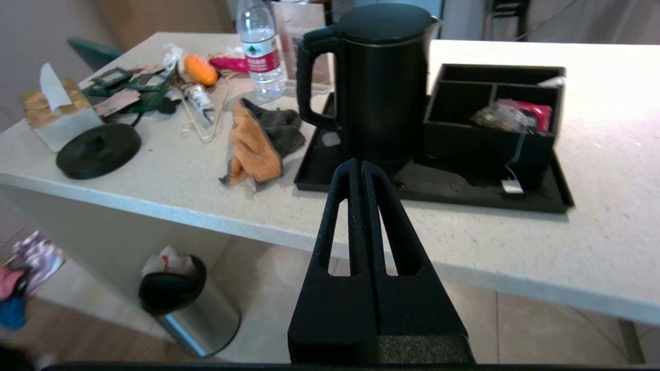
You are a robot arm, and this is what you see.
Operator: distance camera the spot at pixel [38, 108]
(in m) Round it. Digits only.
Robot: 0.61
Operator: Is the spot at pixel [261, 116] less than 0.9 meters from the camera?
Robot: yes
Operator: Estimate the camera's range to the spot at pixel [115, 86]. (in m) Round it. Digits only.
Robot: 0.77
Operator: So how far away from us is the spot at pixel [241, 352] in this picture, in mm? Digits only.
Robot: 1152
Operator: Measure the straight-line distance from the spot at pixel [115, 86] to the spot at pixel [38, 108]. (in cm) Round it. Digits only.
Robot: 19
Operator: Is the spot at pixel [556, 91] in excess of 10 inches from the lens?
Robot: yes
